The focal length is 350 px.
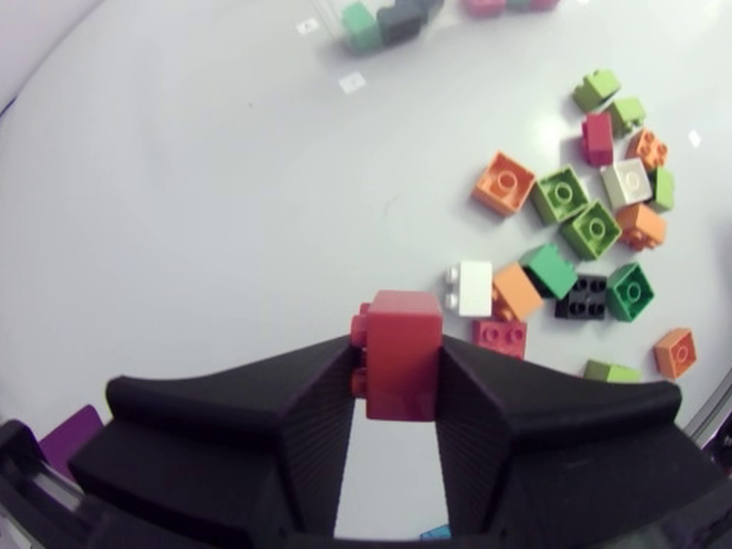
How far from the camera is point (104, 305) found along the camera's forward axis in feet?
0.82

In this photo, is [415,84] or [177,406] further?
[415,84]

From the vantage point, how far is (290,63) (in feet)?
0.81

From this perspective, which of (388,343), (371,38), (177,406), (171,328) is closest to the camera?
(177,406)

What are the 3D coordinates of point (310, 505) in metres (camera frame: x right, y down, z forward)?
(-0.011, 0.043, 0.054)

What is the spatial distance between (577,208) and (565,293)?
0.205 ft

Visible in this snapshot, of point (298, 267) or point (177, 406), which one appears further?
point (298, 267)

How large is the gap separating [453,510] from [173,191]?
0.28 meters

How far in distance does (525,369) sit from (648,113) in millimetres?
320

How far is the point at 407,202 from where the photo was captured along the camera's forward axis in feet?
0.75

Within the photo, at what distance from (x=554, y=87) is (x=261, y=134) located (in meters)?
0.24

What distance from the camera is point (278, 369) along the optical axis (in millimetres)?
65

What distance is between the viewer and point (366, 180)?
0.23m

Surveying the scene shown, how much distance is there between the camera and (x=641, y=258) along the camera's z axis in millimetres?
209

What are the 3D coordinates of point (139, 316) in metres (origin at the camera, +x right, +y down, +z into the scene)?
(-0.190, 0.038, 0.244)

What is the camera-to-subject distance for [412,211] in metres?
0.23

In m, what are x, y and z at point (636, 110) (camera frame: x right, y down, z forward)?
(0.211, -0.126, 0.186)

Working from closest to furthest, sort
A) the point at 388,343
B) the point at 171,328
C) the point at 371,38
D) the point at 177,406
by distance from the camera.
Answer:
the point at 177,406, the point at 388,343, the point at 371,38, the point at 171,328

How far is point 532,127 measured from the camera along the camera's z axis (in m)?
0.22

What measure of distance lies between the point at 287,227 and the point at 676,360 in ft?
1.04

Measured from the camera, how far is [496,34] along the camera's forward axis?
23.1 cm

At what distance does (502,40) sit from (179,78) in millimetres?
300

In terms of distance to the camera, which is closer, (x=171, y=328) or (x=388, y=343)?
(x=388, y=343)
